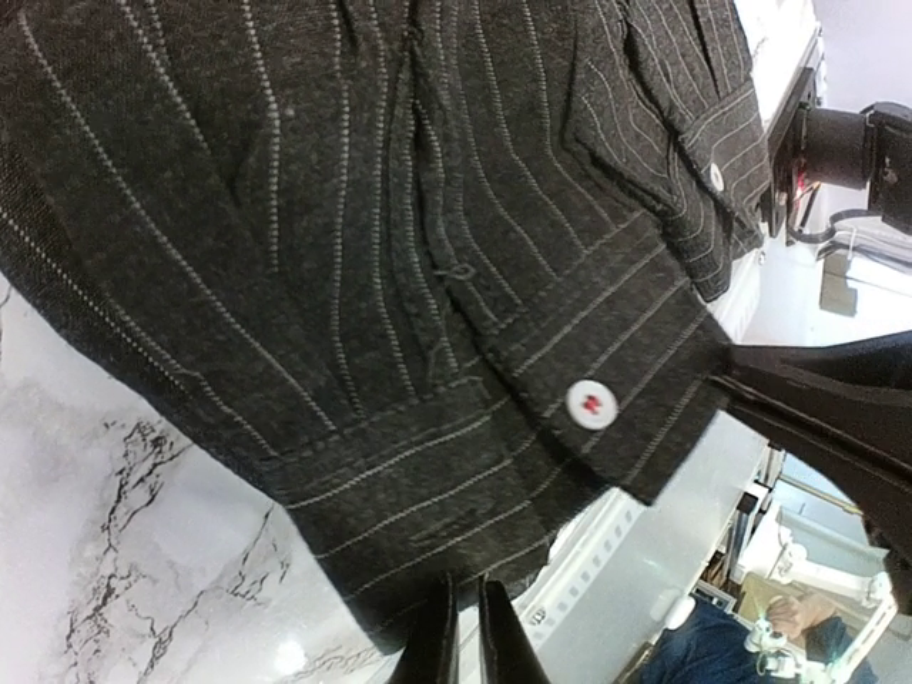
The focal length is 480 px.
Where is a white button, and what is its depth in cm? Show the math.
Pixel: (590, 399)
Endpoints: (592, 381), (592, 429)
Apparent span = 429 - 381 = 48 px
Real span: about 1.1 cm
Depth = focal length * real span / apparent span = 480 * 1.1 / 48 = 11.0 cm
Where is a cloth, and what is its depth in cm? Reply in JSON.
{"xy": [349, 231], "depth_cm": 7.9}
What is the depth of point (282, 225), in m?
0.072
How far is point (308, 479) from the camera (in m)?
0.085
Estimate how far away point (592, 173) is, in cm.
12.0
